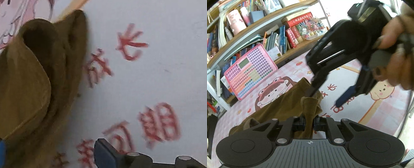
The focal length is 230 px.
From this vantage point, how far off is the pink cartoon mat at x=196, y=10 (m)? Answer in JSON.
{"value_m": 0.147}
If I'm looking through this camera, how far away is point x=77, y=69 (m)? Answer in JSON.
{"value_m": 0.204}
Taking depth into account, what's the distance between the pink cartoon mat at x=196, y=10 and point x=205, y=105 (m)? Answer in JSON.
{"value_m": 0.062}
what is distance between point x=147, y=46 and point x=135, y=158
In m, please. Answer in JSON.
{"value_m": 0.095}
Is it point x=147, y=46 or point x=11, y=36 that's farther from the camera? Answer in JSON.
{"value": "point x=11, y=36"}
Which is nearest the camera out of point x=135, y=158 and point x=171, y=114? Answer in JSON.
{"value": "point x=135, y=158"}
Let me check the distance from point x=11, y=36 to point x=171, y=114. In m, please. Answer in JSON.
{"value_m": 0.246}
